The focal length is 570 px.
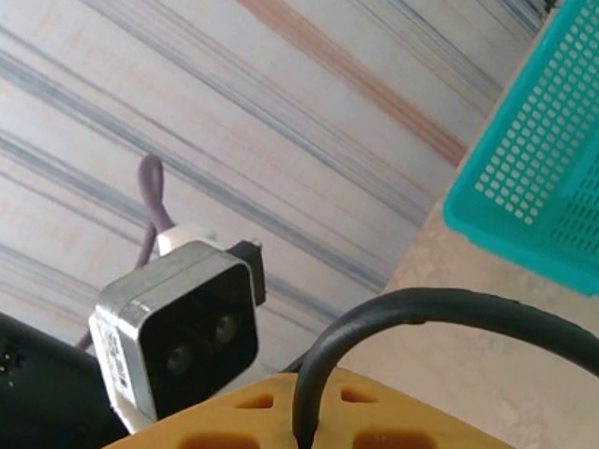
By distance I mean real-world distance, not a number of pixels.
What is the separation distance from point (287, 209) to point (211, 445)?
0.696m

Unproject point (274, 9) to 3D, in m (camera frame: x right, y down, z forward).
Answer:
(-0.031, -0.266, 0.692)

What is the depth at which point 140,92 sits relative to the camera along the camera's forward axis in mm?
664

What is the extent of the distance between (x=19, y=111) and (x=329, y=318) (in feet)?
1.591

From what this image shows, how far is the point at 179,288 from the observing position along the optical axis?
16.5 centimetres

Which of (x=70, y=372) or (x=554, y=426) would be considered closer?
(x=70, y=372)

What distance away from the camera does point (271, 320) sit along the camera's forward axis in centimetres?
80.5

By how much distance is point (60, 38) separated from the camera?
61.9 cm

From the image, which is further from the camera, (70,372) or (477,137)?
(477,137)

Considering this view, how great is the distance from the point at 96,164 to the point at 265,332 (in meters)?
0.321

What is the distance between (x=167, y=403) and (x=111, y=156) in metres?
0.549

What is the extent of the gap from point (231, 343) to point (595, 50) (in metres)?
0.562

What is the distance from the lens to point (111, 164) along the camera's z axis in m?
0.674

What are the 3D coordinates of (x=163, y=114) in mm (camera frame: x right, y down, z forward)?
(-162, -132, 680)

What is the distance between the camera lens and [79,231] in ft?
2.238

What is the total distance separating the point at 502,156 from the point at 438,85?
256 mm

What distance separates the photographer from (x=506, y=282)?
0.610 m

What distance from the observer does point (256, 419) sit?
0.076 m

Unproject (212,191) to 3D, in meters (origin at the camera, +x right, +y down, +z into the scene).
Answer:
(-0.109, -0.043, 0.725)

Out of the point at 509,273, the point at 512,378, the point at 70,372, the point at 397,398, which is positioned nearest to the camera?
the point at 397,398

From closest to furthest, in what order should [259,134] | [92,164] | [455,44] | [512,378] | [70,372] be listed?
[70,372] < [512,378] < [92,164] < [259,134] < [455,44]

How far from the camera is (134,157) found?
681mm

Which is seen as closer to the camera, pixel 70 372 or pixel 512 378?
pixel 70 372
